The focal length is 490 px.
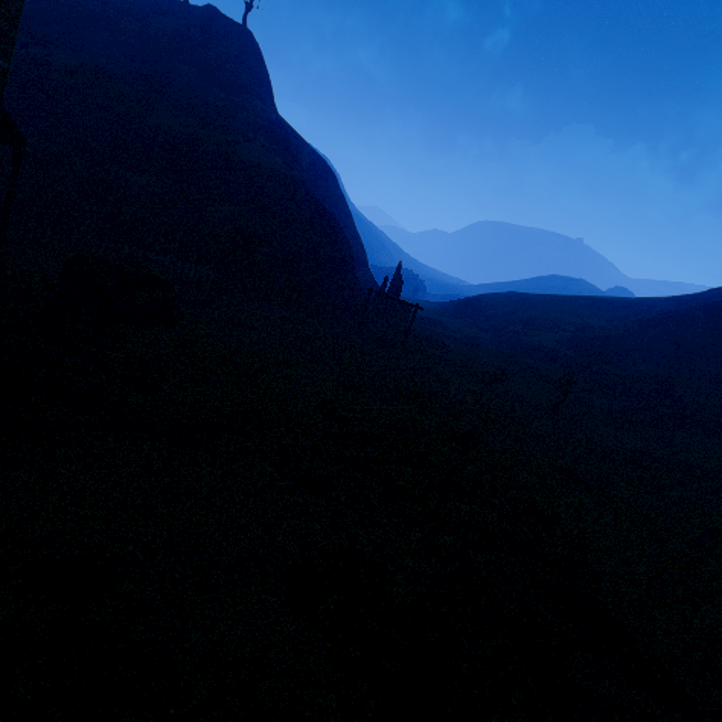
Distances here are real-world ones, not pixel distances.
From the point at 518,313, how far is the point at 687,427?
29.1 m

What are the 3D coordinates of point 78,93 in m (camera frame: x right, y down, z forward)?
(-15.47, -14.69, 25.94)

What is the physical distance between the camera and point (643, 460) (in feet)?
50.9

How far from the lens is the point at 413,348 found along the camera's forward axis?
23591mm

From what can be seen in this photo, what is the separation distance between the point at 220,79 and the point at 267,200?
20476mm

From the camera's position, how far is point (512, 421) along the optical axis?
15.7 meters

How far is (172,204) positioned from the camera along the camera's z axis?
71.9 feet

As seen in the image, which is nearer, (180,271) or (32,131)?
(180,271)

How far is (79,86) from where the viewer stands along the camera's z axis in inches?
1048

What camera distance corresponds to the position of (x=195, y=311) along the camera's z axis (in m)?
16.4

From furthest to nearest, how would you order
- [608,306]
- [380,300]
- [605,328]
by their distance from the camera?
[608,306]
[605,328]
[380,300]

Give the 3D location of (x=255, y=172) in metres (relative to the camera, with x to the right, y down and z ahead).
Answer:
(-6.07, -10.82, 27.20)

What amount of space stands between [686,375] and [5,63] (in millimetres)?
36888

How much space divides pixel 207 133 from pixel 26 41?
43.5 ft

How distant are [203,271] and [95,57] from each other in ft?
76.7

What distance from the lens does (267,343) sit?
1507 cm

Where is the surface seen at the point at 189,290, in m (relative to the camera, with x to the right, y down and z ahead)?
(-6.38, -2.70, 18.06)

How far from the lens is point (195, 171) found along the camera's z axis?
25846 mm

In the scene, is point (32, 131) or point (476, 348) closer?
point (32, 131)

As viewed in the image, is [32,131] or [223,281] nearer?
[223,281]

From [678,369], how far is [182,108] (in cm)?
3754

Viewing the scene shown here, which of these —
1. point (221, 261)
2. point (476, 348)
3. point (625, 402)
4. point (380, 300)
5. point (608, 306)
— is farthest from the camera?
point (608, 306)

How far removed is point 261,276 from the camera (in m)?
23.2
